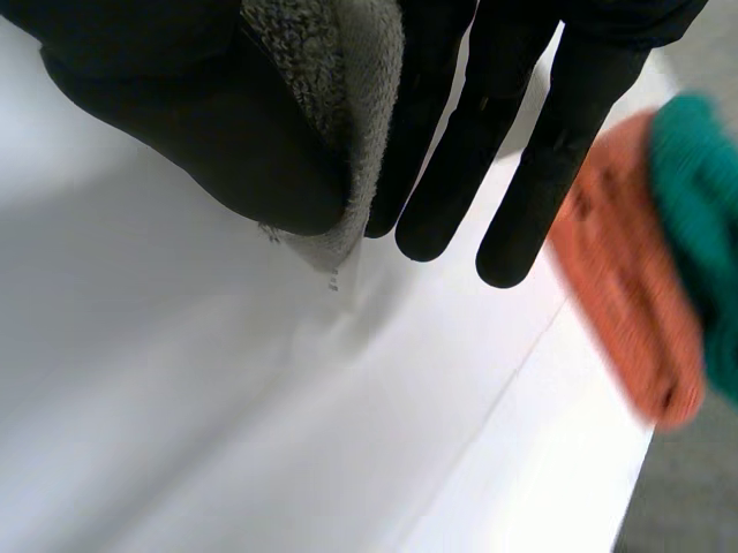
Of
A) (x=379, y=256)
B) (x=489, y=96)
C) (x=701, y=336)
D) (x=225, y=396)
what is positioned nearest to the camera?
(x=489, y=96)

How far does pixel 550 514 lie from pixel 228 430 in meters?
0.190

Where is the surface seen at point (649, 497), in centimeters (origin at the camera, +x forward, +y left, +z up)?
(95.5, -60.5, -47.8)

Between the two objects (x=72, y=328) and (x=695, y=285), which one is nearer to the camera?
(x=72, y=328)

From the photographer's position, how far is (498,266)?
0.128m

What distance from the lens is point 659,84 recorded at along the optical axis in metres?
0.538

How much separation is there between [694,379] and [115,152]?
0.338 m

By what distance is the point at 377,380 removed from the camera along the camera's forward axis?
0.206 metres

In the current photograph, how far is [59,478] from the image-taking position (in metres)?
0.137

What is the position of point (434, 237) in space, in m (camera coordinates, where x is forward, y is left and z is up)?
(0.138, -0.021, 0.011)

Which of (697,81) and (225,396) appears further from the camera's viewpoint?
(697,81)

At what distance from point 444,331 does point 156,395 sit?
14.0 cm

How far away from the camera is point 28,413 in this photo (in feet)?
0.445

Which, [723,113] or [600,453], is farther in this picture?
[723,113]

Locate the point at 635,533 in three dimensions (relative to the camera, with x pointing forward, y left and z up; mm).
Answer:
(1042, -628, -606)

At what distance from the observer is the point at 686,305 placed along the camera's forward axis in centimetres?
28.0

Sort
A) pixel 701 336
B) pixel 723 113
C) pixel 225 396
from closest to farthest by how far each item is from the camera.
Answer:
pixel 225 396 → pixel 701 336 → pixel 723 113

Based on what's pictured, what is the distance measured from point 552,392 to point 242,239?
8.08 inches

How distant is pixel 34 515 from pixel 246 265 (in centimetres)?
10.3

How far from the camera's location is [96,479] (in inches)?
5.57

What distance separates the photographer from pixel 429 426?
0.216 m

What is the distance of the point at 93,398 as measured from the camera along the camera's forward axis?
0.145 m
